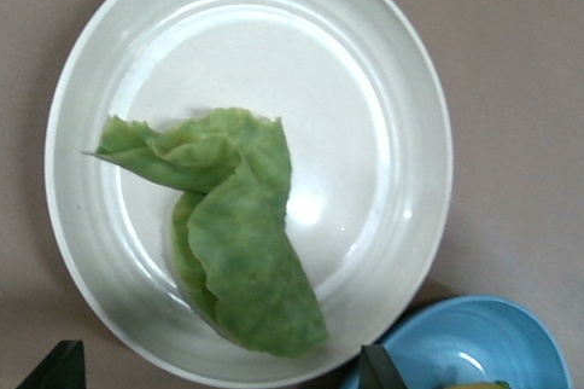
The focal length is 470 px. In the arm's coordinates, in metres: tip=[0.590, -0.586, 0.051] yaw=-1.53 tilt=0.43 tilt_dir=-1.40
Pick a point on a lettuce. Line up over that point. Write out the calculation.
Lettuce: pixel (238, 233)
Where the gripper would land: (185, 328)
Gap right in the image ~ 0.018 m
Gap up in the image ~ 0.042 m
Image right, in the arm's axes = (cos(yaw), sin(yaw)) = (cos(-1.53), sin(-1.53)) = (0.041, -0.999)
Image up, in the arm's axes = (-sin(yaw), cos(yaw)) = (0.999, 0.041)
Move = gap right * image right + gap up * image up = 0.018 * (0.041, -0.999) + 0.042 * (0.999, 0.041) = (0.043, -0.016) m
New position = tip + move = (0.590, -0.586) + (0.043, -0.016) = (0.633, -0.602) m
Length of the move = sqrt(0.043**2 + (-0.016)**2) = 0.046 m
Lined up before the move (within 0.02 m)? 0.046 >= 0.02, so no
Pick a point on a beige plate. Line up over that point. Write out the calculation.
Beige plate: pixel (369, 76)
Where the gripper would land: (185, 328)
Gap right in the image ~ 0.102 m
Gap up in the image ~ 0.117 m
Image right, in the arm's axes = (cos(yaw), sin(yaw)) = (cos(-1.53), sin(-1.53)) = (0.041, -0.999)
Image up, in the arm's axes = (-sin(yaw), cos(yaw)) = (0.999, 0.041)
Move = gap right * image right + gap up * image up = 0.102 * (0.041, -0.999) + 0.117 * (0.999, 0.041) = (0.121, -0.097) m
New position = tip + move = (0.590, -0.586) + (0.121, -0.097) = (0.711, -0.683) m
Length of the move = sqrt(0.121**2 + (-0.097)**2) = 0.155 m
Lined up before the move (within 0.02 m)? 0.155 >= 0.02, so no
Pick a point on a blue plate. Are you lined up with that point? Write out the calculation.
Blue plate: pixel (490, 336)
Where the gripper would land: (185, 328)
Gap right in the image ~ 0.195 m
Gap up in the image ~ -0.036 m
Image right, in the arm's axes = (cos(yaw), sin(yaw)) = (cos(-1.53), sin(-1.53)) = (0.041, -0.999)
Image up, in the arm's axes = (-sin(yaw), cos(yaw)) = (0.999, 0.041)
Move = gap right * image right + gap up * image up = 0.195 * (0.041, -0.999) + (-0.036) * (0.999, 0.041) = (-0.028, -0.196) m
New position = tip + move = (0.590, -0.586) + (-0.028, -0.196) = (0.562, -0.782) m
Length of the move = sqrt((-0.028)**2 + (-0.196)**2) = 0.198 m
Lined up (within 0.02 m)? 0.198 >= 0.02, so no
